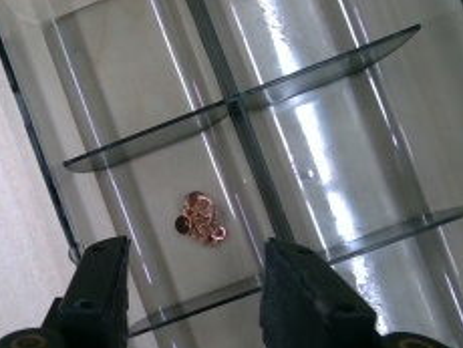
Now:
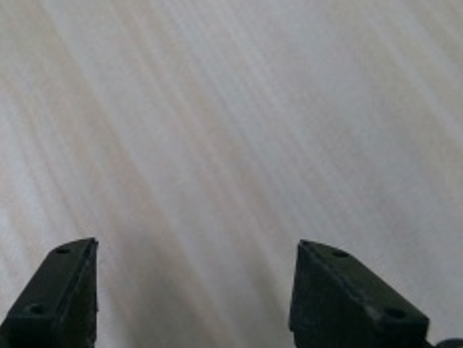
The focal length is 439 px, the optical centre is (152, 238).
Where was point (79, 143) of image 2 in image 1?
out of view
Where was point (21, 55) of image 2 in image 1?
out of view
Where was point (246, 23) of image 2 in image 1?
out of view
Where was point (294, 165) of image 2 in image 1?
out of view
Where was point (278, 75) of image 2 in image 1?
out of view
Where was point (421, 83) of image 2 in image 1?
out of view
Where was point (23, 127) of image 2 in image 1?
out of view
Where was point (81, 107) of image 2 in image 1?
out of view
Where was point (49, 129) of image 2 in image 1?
out of view
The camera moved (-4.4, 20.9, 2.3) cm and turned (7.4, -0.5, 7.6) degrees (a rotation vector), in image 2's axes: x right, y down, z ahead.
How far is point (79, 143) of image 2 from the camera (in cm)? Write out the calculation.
In image 1: out of view, so can't triangulate
Estimated depth ≈ 13.1 cm
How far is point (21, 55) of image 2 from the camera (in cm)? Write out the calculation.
In image 1: out of view, so can't triangulate
Estimated depth ≈ 13.5 cm
